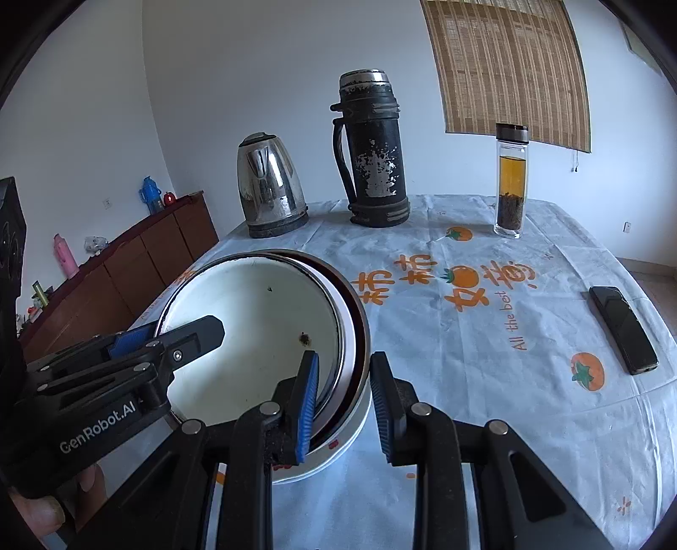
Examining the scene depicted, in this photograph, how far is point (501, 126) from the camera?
317 mm

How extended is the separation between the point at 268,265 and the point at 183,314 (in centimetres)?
6.3

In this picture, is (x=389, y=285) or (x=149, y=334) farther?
(x=389, y=285)

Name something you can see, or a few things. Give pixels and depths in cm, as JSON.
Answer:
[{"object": "desk", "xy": [486, 381], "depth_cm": 20.9}]

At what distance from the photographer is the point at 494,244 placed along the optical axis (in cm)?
40.5

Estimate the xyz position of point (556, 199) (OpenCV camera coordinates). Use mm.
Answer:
(1565, -668, 1315)

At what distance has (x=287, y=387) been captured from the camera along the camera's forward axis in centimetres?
9.5

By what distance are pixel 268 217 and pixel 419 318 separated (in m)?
0.434

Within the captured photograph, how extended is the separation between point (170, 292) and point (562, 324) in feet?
2.194

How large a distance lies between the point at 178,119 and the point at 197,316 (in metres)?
2.643

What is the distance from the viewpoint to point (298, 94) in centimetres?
140.9

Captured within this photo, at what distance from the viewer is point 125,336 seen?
0.375 feet

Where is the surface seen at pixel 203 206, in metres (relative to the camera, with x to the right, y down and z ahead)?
(-1.318, -0.812, 2.153)

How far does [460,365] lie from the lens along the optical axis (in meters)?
0.232

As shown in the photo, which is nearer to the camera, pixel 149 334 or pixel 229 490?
pixel 229 490

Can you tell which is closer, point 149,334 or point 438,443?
point 438,443

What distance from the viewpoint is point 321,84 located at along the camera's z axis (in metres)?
1.337

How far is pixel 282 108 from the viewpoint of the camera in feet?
4.918
